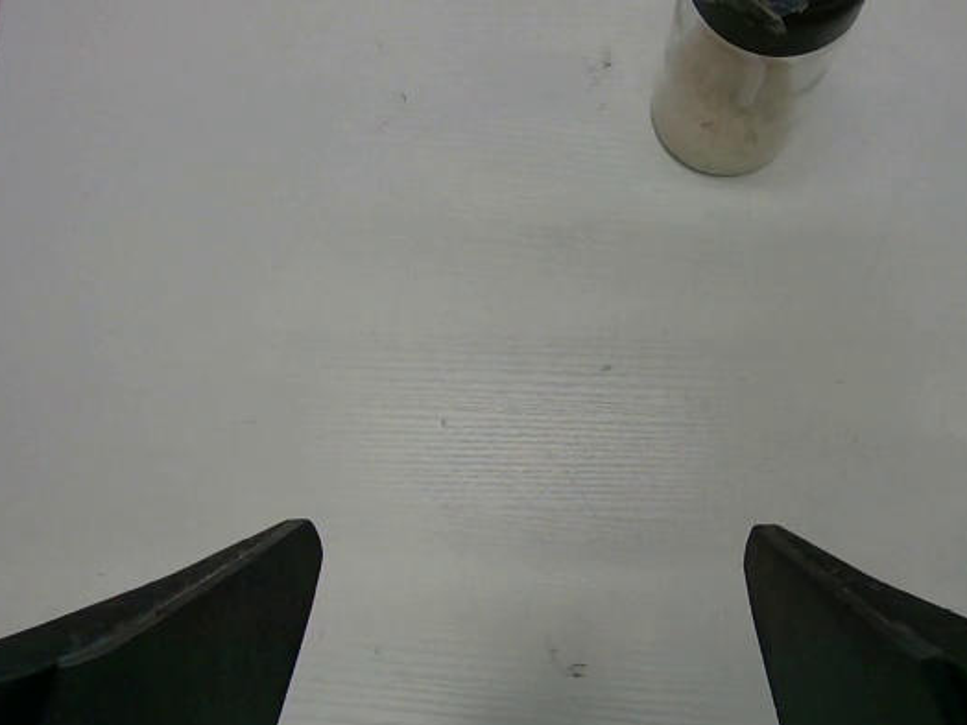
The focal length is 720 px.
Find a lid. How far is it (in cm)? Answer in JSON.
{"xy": [801, 32], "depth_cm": 23.0}
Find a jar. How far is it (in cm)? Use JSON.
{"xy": [744, 59], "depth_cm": 24.5}
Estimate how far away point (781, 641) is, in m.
0.127
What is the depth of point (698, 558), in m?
0.305
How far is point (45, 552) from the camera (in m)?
0.304
